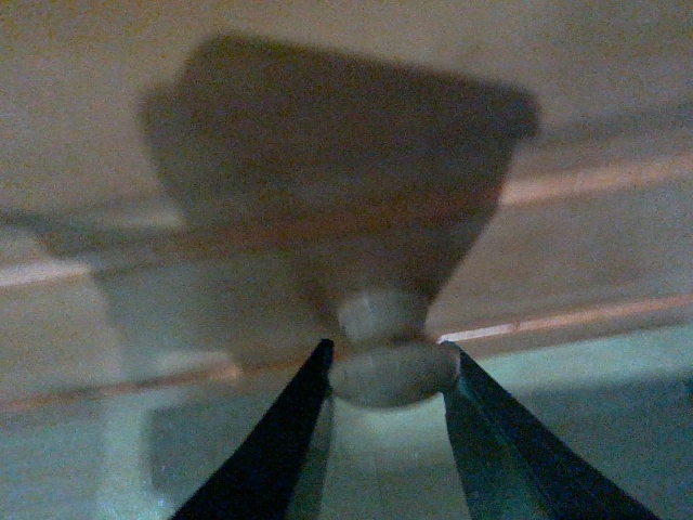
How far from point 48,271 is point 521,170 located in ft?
0.262

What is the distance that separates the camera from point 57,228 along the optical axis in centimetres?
6.7

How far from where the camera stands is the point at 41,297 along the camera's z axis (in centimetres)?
7.9

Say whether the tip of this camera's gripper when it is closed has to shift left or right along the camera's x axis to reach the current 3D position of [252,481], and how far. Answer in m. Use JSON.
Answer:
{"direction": "left", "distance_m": 0.022}

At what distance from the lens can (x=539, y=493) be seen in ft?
0.199

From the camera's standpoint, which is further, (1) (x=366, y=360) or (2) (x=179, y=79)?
(1) (x=366, y=360)

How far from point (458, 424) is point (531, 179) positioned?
0.158 ft

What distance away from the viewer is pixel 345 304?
0.087 meters

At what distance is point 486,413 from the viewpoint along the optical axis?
0.075m

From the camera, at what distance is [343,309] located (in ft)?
0.287

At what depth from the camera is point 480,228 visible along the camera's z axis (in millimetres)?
74

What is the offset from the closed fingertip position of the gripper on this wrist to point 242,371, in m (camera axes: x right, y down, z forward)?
(-0.038, 0.008, 0.019)

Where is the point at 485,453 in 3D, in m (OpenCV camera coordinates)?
(0.025, 0.033, 0.076)

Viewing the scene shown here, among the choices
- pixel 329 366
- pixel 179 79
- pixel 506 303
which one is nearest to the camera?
pixel 179 79

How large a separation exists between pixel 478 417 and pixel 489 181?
0.042 metres

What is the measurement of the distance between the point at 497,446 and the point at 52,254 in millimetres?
80

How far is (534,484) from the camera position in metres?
0.062

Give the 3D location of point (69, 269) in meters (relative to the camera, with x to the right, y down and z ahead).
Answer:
(-0.047, 0.001, 0.074)

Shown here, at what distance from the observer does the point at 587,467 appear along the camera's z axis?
65mm

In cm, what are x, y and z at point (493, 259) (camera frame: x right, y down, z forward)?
(2.8, -0.1, 8.1)

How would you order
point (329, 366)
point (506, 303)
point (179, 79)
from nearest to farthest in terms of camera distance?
point (179, 79)
point (329, 366)
point (506, 303)

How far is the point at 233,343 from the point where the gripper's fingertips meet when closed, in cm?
3.6

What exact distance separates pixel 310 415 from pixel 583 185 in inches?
2.31

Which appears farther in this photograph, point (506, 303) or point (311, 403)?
point (506, 303)

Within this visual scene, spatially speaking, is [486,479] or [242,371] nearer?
[486,479]

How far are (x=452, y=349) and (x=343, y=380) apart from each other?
0.070ft
